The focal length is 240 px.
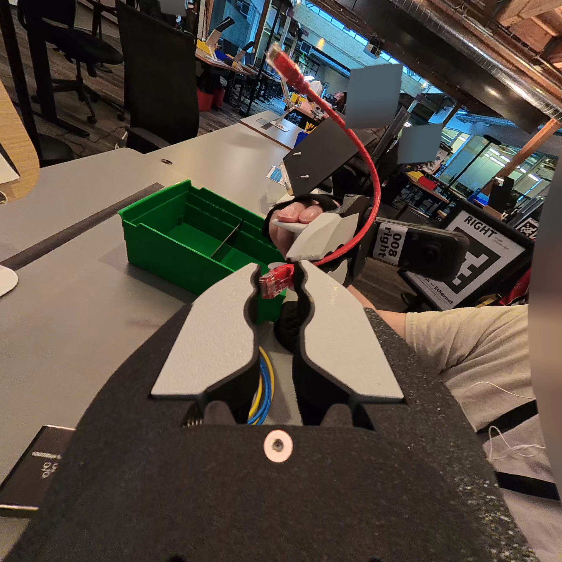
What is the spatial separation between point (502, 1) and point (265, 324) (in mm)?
6898

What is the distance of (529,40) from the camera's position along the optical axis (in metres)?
4.122

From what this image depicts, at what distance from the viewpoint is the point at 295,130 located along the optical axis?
2426 millimetres

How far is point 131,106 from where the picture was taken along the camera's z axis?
1.079m

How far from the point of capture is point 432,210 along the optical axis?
454.1 centimetres

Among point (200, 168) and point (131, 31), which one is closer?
point (200, 168)

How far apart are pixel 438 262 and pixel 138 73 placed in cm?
143.9

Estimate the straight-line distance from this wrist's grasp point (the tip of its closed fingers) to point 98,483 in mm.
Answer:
115

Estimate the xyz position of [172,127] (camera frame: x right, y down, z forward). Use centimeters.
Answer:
(-57.9, -82.1, 125.9)

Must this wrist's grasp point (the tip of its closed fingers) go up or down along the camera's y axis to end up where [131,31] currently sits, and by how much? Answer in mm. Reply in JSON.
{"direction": "up", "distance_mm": 1015}

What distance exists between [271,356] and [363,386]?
36.4 centimetres

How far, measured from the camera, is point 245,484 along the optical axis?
0.144 feet

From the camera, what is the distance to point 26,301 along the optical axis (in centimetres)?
30.8

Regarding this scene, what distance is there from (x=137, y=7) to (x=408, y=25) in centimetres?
476.2

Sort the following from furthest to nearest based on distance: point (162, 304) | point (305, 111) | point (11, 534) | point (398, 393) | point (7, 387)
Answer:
point (305, 111) → point (162, 304) → point (7, 387) → point (11, 534) → point (398, 393)

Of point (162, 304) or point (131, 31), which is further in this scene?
point (131, 31)

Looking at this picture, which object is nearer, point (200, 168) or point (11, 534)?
point (11, 534)

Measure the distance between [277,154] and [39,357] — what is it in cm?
156.9

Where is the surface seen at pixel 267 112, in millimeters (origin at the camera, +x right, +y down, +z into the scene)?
(-142, -1758, 2460)

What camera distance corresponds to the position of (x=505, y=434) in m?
0.290

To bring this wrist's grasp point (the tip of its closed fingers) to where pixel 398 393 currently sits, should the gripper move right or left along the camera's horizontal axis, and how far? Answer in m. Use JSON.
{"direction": "right", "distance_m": 0.033}

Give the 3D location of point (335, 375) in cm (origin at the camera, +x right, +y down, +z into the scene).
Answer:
(1.6, 2.7, 6.8)

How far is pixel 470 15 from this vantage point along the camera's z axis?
392.1 centimetres

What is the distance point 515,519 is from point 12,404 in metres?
0.530

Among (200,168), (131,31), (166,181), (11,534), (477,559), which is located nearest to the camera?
(477,559)

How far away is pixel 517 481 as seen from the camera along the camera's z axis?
254 mm

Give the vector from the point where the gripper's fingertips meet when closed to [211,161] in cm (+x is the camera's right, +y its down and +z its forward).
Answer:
(-29.0, -49.0, 83.9)
